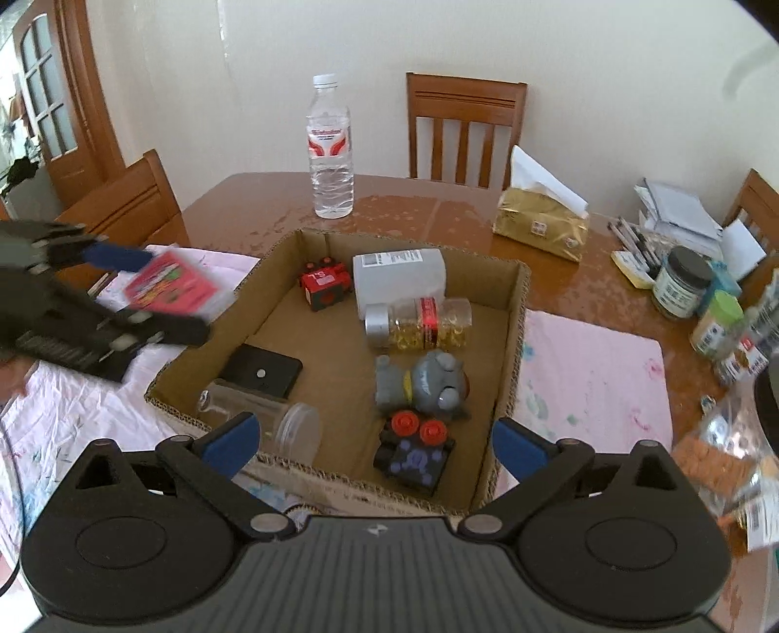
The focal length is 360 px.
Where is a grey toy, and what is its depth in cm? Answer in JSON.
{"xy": [434, 387], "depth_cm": 25.2}
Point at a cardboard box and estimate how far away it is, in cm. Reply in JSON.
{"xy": [271, 315], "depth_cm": 37.3}
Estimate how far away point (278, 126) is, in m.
1.234
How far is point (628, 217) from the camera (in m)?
1.055
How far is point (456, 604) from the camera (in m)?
0.038
